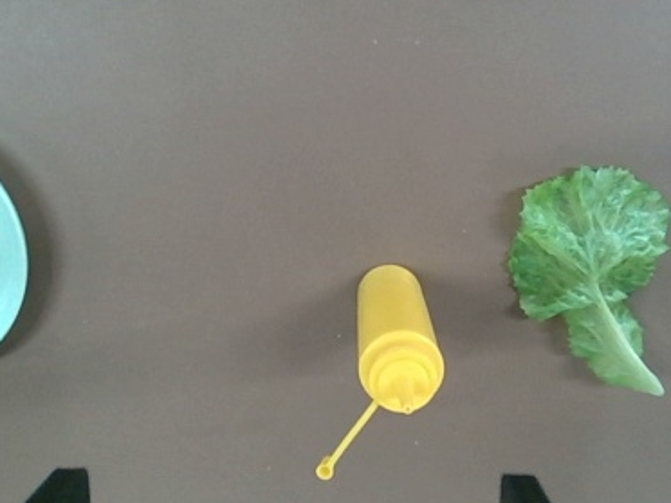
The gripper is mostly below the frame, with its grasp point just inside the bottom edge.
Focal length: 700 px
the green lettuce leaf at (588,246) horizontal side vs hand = Right
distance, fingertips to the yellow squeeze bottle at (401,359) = 22.1 cm
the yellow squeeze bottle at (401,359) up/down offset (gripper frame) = Down 3.3 cm
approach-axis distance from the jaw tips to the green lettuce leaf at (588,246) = 33.1 cm
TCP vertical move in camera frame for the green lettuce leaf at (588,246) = Up
